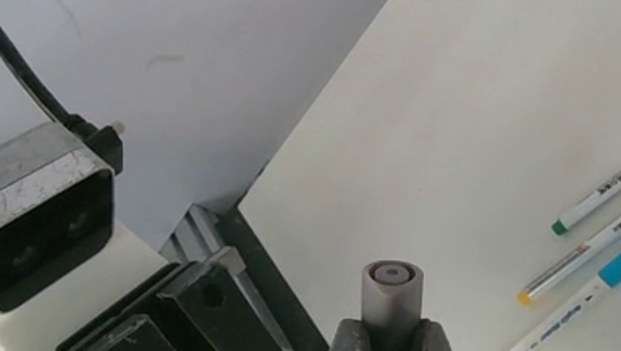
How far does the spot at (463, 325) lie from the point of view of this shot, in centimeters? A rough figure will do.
46 cm.
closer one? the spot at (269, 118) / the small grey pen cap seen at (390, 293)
The small grey pen cap seen at (390, 293).
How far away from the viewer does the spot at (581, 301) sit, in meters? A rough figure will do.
0.40 m.
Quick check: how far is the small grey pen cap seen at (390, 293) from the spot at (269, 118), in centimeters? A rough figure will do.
65 cm.
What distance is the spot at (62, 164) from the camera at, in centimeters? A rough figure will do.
21 cm.
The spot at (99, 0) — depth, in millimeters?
664 mm.
